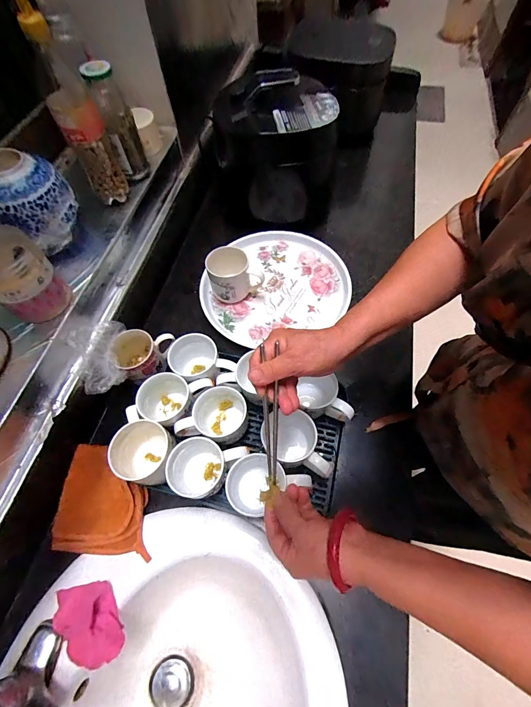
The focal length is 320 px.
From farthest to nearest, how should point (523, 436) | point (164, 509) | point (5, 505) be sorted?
1. point (164, 509)
2. point (5, 505)
3. point (523, 436)

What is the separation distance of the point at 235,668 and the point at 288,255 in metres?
0.748

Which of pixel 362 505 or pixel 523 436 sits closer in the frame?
pixel 523 436

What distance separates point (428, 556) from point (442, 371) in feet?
0.704

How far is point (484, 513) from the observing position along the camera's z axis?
0.410 m

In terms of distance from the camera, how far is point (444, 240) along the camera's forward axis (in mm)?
360

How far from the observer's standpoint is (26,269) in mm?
412

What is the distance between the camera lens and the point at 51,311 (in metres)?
0.464

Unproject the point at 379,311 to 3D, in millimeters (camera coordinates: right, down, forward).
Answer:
(128, -48, 360)

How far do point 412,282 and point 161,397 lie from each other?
0.425m

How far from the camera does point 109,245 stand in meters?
0.541

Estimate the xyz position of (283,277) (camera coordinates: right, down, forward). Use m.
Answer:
(0.040, -0.168, 0.705)

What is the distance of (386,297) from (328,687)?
1.588 feet

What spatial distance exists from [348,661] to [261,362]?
0.402 m

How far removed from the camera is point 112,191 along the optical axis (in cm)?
55.8

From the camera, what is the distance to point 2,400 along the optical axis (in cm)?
42.4

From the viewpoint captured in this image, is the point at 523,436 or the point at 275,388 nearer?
the point at 523,436

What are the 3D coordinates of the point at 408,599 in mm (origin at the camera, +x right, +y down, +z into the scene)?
(128, 221, 286)

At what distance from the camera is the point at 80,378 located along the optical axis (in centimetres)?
50.2

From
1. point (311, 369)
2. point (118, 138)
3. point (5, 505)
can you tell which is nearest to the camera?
point (311, 369)

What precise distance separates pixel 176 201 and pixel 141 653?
32.94 inches

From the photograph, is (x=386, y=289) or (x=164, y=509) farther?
(x=164, y=509)

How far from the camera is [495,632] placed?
0.258 metres
